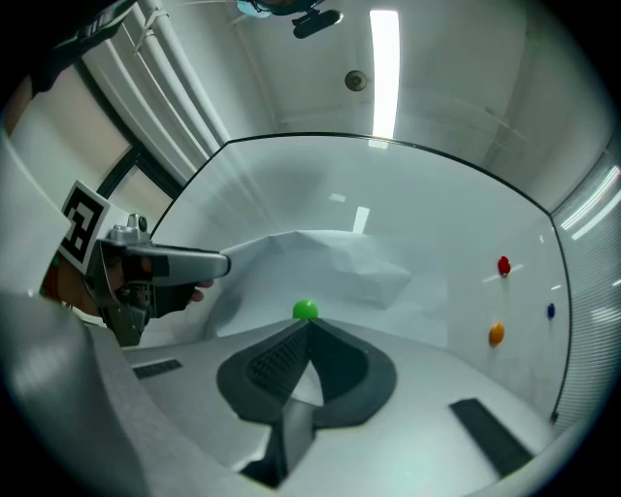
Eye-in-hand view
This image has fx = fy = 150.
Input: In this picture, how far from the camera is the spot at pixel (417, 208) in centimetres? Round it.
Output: 19
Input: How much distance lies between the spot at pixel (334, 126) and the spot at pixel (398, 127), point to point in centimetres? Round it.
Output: 76
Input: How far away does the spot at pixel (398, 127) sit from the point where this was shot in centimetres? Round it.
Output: 122
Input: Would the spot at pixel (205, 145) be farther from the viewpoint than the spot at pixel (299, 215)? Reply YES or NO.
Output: YES
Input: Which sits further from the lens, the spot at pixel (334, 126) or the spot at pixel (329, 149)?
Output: spot at pixel (334, 126)
